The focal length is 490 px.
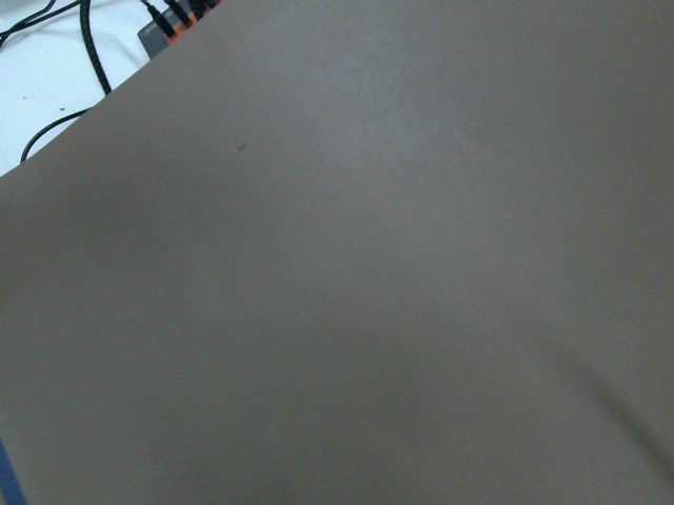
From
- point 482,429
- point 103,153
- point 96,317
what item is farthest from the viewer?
point 103,153

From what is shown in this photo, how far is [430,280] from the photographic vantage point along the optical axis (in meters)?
0.217

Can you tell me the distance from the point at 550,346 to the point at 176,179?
0.195m

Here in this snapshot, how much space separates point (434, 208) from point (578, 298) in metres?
0.071

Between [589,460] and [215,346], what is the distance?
16.5cm

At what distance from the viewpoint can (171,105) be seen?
0.263 m

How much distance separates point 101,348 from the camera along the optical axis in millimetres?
240

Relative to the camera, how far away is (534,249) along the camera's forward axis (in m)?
0.211

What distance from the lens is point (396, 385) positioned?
0.210 metres

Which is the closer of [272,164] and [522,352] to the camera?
[522,352]

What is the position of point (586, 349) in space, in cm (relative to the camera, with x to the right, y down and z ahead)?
(10.1, 4.0, 19.9)

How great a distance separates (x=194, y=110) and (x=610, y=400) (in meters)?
0.237

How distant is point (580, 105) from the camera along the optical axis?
22.1cm

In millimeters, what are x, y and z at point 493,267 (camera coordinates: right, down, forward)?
(68, 7, 213)

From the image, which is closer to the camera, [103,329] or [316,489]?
[316,489]

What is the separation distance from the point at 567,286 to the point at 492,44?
0.396 feet

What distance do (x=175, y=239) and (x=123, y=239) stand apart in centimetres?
2.9

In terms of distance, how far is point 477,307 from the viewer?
211 millimetres

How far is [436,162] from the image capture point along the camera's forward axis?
0.748 feet

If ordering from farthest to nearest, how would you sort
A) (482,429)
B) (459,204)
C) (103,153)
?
(103,153), (459,204), (482,429)

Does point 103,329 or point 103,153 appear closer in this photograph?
point 103,329

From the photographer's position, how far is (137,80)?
271 mm

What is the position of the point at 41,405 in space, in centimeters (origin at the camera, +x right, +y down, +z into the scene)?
(-14.6, 7.6, 23.9)
